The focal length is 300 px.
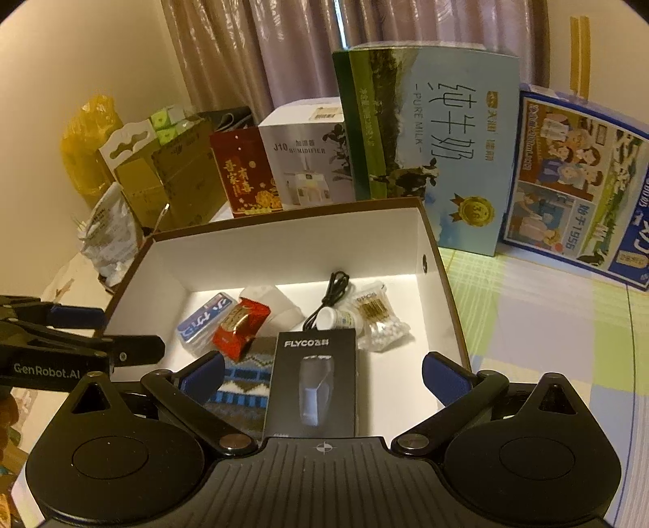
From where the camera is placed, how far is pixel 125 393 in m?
0.071

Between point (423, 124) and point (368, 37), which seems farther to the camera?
point (368, 37)

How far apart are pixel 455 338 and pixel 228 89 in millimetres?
1741

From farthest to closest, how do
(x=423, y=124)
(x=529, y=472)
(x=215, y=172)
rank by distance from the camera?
(x=215, y=172)
(x=423, y=124)
(x=529, y=472)

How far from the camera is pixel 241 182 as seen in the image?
48.4cm

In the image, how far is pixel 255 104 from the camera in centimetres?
128.7

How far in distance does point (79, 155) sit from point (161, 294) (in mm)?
1225

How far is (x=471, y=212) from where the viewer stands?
1.124ft

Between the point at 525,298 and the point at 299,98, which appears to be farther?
the point at 299,98

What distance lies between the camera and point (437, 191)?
34.5cm

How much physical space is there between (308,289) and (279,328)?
2.95 inches

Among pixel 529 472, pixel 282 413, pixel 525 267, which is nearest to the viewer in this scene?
pixel 529 472

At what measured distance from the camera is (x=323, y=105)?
0.370 m

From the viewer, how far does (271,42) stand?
1046mm

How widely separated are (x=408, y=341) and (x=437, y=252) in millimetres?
113

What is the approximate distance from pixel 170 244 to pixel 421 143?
1.092 ft

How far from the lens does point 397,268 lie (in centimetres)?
37.1

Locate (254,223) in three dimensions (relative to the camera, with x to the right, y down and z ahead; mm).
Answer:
(-78, -65, 334)

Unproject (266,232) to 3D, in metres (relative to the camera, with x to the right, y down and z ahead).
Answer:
(-0.066, -0.055, 0.342)

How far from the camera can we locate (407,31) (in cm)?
83.0

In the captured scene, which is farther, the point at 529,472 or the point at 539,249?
the point at 539,249

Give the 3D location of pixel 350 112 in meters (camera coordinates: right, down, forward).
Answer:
(0.031, -0.196, 0.313)

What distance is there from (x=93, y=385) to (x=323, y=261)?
31.6 cm
